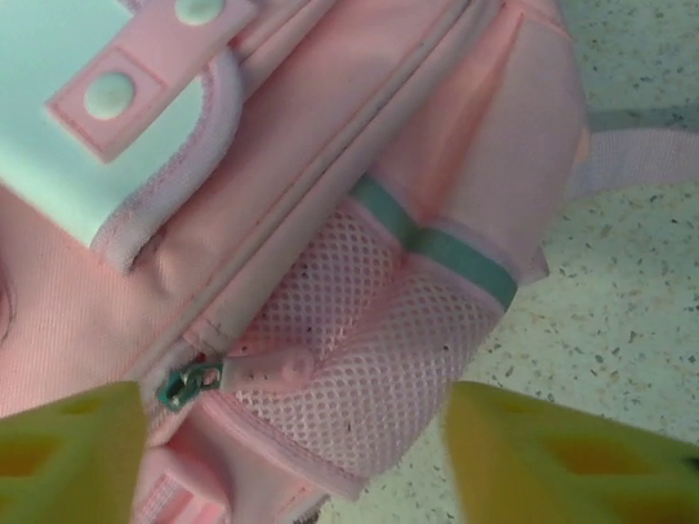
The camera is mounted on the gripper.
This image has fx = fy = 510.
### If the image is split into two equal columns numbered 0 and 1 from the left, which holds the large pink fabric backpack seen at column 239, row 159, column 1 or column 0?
Column 0.

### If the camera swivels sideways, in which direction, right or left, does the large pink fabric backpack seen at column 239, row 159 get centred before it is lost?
Left.

